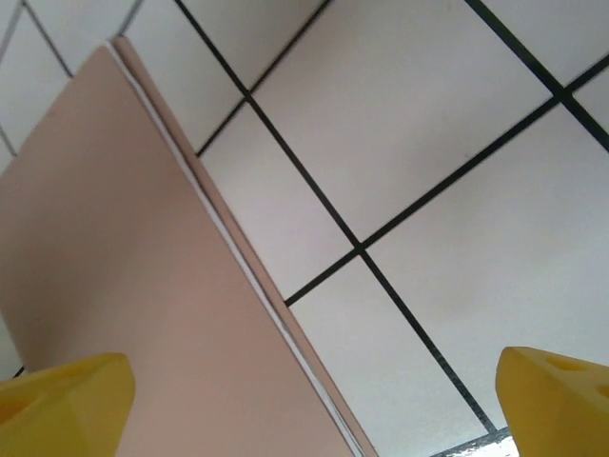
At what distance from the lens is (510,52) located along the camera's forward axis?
14.2cm

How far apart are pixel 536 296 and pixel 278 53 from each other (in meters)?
0.16

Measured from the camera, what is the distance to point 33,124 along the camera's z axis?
0.29m

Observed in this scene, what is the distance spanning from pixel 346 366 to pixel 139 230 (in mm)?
159

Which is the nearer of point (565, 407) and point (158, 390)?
point (565, 407)

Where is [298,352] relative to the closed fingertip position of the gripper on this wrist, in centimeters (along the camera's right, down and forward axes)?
(-0.5, 3.0, 10.8)

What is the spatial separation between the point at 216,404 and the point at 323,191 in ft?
0.50

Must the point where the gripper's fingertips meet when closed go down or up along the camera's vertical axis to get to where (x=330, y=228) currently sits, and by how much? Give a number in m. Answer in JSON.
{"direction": "up", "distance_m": 0.036}

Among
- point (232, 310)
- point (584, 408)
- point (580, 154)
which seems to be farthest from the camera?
point (232, 310)

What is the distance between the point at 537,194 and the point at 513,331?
0.184 feet

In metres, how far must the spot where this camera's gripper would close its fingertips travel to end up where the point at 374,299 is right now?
0.09

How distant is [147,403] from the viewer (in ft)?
0.87

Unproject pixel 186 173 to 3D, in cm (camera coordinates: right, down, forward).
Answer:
(-6.9, -3.4, 22.0)

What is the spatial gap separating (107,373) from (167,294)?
0.543ft

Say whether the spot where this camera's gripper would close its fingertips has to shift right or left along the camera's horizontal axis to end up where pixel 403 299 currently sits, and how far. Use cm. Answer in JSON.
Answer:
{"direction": "right", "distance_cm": 4.4}

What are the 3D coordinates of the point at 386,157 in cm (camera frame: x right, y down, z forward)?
(3.7, -3.4, 16.8)

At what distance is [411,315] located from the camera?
0.17m

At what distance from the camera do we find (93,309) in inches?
11.15

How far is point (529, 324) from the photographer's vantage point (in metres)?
0.15

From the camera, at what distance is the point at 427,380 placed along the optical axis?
0.560ft

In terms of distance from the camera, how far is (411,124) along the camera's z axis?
162 millimetres

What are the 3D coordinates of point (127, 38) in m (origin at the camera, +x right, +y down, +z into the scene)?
(-0.111, -0.122, 0.235)

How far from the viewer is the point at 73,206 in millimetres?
280

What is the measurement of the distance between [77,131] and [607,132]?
0.998 feet

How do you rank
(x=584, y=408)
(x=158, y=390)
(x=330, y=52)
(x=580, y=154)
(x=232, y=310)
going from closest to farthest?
1. (x=584, y=408)
2. (x=580, y=154)
3. (x=330, y=52)
4. (x=232, y=310)
5. (x=158, y=390)

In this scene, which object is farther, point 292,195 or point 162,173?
point 162,173

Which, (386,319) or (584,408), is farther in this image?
(386,319)
